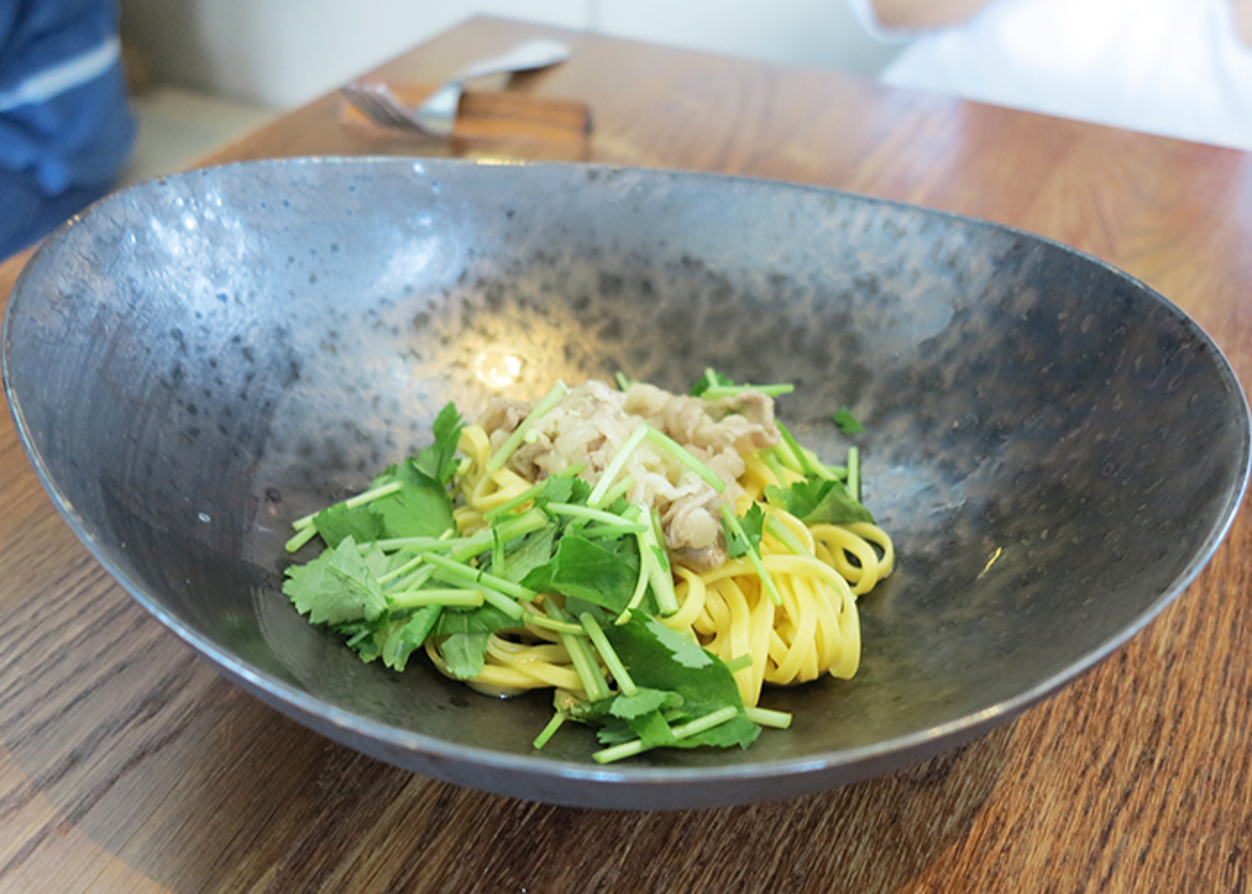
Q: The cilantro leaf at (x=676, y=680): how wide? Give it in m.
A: 0.033 metres.
